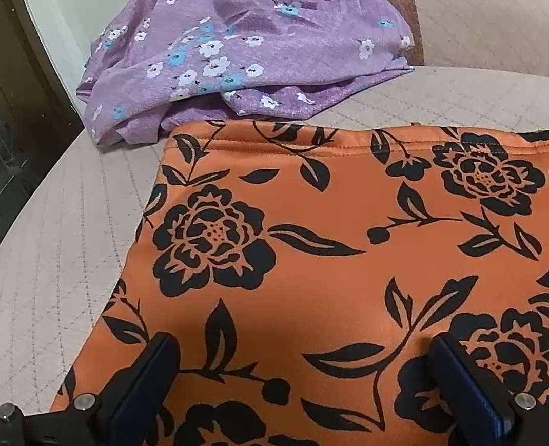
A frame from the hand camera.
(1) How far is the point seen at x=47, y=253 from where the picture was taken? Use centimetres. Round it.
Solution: 27 centimeters.
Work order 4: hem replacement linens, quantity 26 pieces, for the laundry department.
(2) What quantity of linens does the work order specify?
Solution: 26 pieces
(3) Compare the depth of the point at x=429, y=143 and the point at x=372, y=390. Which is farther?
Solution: The point at x=429, y=143.
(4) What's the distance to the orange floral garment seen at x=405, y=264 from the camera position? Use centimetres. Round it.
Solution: 13 centimeters.
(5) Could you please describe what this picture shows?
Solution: The picture shows an orange fabric item with a black floral pattern lying on a pale textured surface, with a bunched purple flowered cloth behind it and two dark gripper fingers at the lower edge.
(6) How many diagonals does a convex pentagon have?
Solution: A convex pentagon has five diagonals.
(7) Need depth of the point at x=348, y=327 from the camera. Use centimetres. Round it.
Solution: 12 centimeters.
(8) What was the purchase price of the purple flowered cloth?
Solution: The price of the purple cloth cannot be determined from the photo.
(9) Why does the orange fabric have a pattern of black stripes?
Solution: The orange fabric does not have black stripes; its black pattern consists of flowers and leaves.
